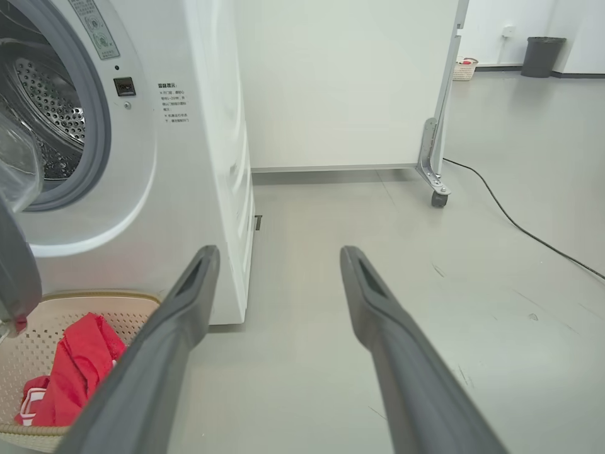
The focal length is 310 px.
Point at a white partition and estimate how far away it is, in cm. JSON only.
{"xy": [356, 82], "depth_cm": 86.8}
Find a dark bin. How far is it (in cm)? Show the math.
Location: (541, 57)
Opposite edges: (526, 53), (556, 59)
Apparent size = √((556 - 526)² + (59 - 53)²) = 31 px
Real size ≈ 22.5 cm
Depth = focal length × real size / apparent size = 310 × 22.5 / 31 = 225.0 cm
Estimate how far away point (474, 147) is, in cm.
125.1
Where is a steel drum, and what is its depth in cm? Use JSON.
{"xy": [46, 94], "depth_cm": 67.4}
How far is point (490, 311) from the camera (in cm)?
60.4
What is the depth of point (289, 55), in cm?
83.2
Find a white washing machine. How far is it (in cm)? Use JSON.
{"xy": [179, 188], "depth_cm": 40.9}
